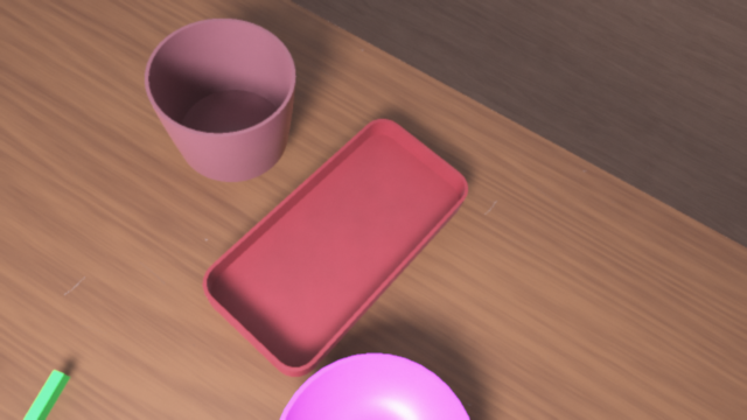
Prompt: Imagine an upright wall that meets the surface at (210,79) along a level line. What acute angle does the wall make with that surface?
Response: 7°.

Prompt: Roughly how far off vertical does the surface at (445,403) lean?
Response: 23°.

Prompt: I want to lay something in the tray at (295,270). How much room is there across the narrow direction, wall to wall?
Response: 11 centimetres.

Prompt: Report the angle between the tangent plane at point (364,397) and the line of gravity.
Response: 55°.

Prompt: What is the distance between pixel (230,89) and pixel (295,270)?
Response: 20 centimetres.

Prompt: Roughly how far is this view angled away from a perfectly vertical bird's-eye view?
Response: 26°.

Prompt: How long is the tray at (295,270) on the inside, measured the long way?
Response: 23 centimetres.

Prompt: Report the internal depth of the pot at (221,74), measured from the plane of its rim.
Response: 9 centimetres.

